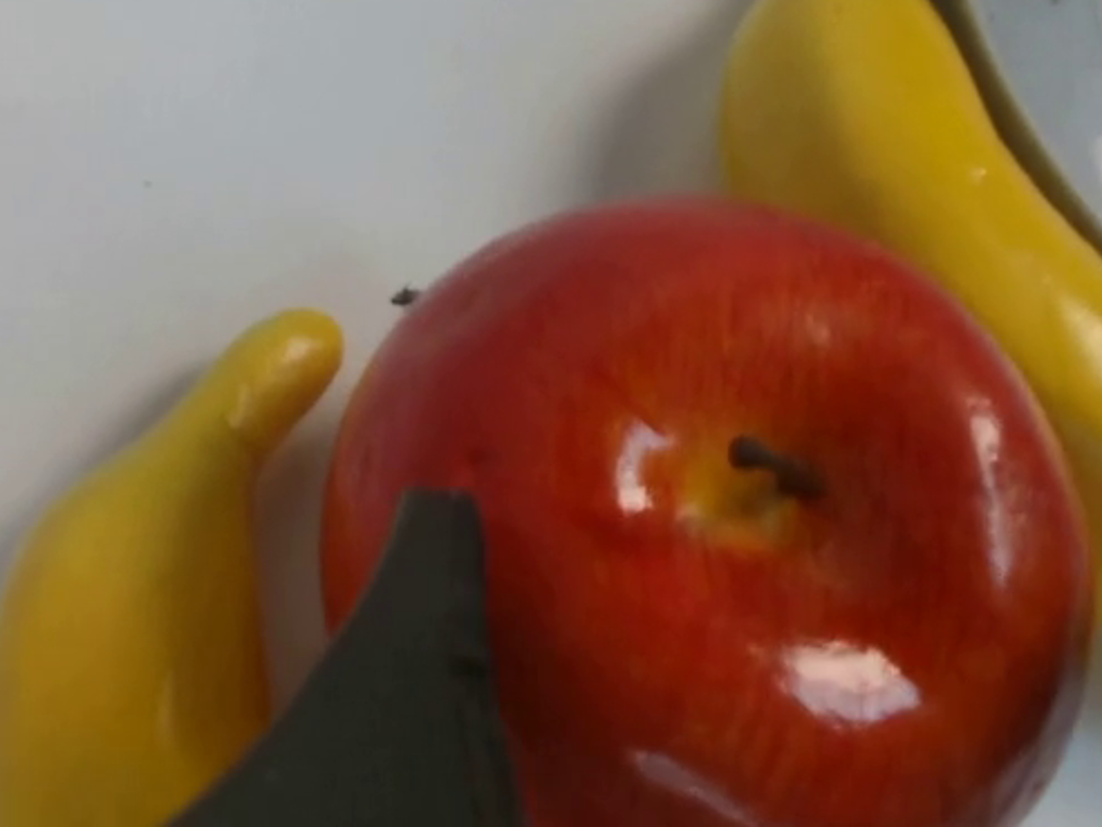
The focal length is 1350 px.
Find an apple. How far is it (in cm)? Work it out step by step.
Location: (787, 552)
Endpoints: (325, 512), (1080, 512)
Span in pixels = 1080 - 325 = 755 px
Real span: about 7.3 cm
Distance = focal length * real span / span in pixels = 1350 * 7.3 / 755 = 13.1 cm
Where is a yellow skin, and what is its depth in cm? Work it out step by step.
Location: (119, 682)
Endpoints: (25, 544), (256, 591)
Span in pixels = sqrt((256 - 25)^2 + (591 - 544)^2) = 236 px
Real span: about 2.8 cm
Distance = focal length * real span / span in pixels = 1350 * 2.8 / 236 = 16.0 cm
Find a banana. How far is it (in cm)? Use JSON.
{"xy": [856, 126], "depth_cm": 18.0}
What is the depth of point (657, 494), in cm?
12.2
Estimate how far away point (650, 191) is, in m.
0.209
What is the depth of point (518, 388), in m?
0.126
